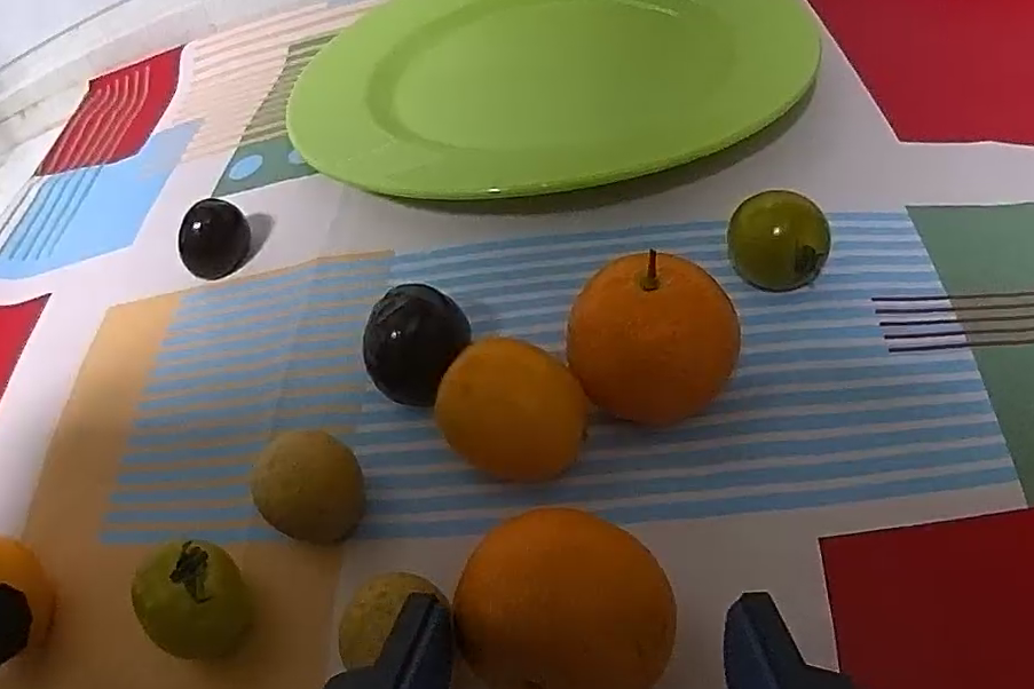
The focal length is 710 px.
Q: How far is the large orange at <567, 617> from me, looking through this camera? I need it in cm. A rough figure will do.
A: About 11cm from the camera.
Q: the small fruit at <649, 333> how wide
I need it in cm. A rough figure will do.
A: I'd say 4cm.
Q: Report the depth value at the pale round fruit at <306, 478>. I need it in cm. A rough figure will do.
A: Close to 15cm.
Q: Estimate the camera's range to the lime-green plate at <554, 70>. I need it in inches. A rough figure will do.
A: About 10in from the camera.
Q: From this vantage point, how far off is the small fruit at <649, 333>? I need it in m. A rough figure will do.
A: Looks like 0.15m.
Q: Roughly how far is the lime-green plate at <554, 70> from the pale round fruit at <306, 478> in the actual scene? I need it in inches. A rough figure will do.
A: Best guess: 8in.
